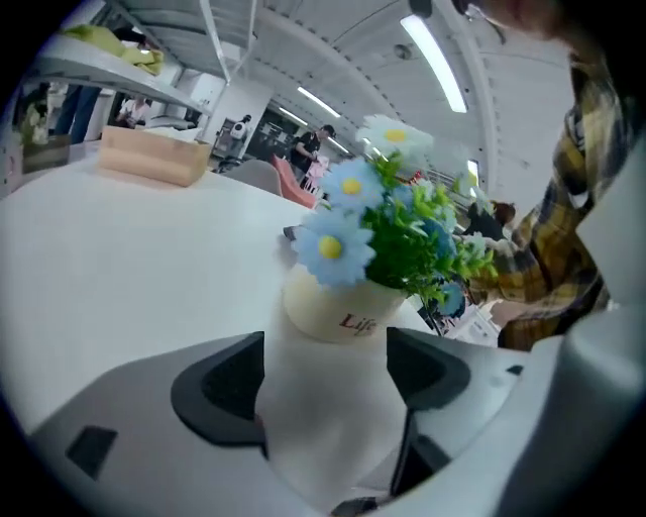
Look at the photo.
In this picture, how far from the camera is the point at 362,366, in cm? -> 14.8 cm.
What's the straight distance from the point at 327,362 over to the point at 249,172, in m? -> 1.174 m.
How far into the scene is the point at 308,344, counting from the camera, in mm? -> 138 mm.
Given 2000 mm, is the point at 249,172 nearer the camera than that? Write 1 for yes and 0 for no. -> 1
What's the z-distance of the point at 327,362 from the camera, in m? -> 0.132 m.
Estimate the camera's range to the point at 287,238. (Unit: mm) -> 289 mm.
